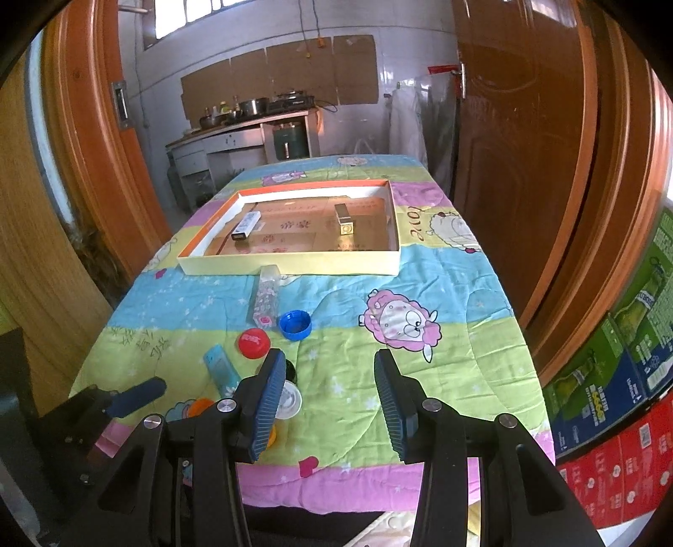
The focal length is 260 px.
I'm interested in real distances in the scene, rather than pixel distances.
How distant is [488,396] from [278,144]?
1.984 meters

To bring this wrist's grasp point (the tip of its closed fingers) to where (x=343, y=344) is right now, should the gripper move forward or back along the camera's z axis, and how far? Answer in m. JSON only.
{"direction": "forward", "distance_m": 0.101}

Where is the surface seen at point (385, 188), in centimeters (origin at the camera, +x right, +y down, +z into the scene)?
(9.4, -17.8, 43.3)

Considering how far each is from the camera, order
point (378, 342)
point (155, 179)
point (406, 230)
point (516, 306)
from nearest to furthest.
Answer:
point (378, 342), point (406, 230), point (516, 306), point (155, 179)

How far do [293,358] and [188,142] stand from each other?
6.908 ft

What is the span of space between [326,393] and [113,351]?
282 millimetres

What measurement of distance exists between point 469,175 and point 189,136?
1.977 m

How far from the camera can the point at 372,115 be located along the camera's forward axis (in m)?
1.803

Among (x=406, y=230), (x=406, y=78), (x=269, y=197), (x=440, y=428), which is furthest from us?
(x=406, y=78)

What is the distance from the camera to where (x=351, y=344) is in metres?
0.229

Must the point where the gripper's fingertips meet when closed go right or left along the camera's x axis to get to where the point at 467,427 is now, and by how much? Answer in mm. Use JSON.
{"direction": "right", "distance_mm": 43}

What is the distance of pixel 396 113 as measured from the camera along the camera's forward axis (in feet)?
4.104

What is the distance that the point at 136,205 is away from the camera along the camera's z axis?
34.5cm

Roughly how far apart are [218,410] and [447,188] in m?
1.549

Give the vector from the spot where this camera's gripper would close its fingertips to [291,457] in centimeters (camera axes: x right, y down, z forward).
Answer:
(-3.1, 8.7, 3.0)

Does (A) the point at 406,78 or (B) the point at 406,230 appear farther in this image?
(A) the point at 406,78

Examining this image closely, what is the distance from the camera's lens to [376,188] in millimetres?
440

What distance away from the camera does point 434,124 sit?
139.2cm

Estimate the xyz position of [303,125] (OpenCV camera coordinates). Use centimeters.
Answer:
(-20.1, -116.0, 158.3)

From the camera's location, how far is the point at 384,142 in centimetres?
193.9

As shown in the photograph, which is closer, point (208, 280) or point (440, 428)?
point (440, 428)

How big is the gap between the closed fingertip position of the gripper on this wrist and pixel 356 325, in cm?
11.7

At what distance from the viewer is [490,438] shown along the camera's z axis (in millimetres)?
61

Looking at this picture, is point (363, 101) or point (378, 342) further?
point (363, 101)

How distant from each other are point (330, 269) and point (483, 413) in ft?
0.715

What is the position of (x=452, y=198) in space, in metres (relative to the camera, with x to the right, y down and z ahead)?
(0.633, -0.471, 1.202)

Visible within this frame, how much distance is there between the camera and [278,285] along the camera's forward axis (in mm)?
284
